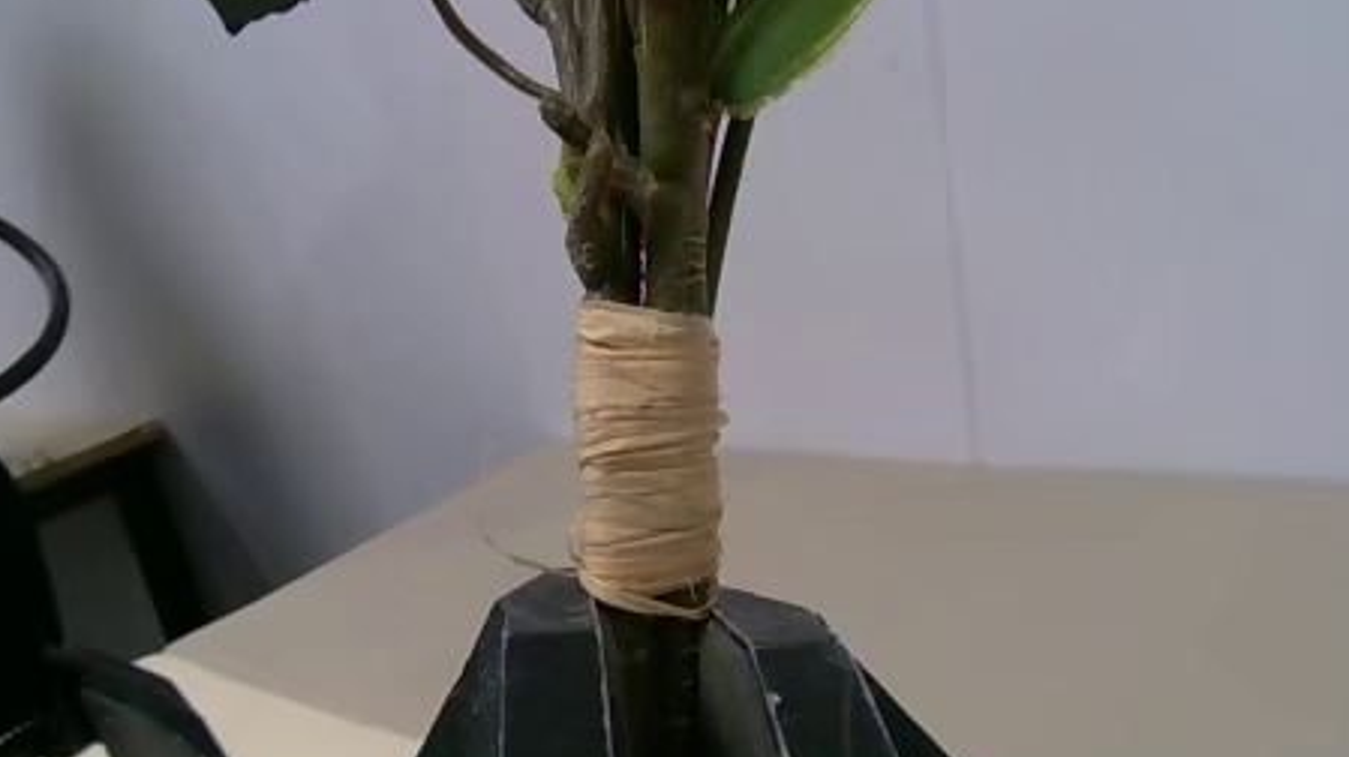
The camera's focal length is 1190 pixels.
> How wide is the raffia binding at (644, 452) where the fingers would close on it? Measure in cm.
roughly 1.1 centimetres
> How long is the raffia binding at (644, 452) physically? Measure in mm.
roughly 23 millimetres
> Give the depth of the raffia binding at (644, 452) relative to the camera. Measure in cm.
roughly 9.0 centimetres
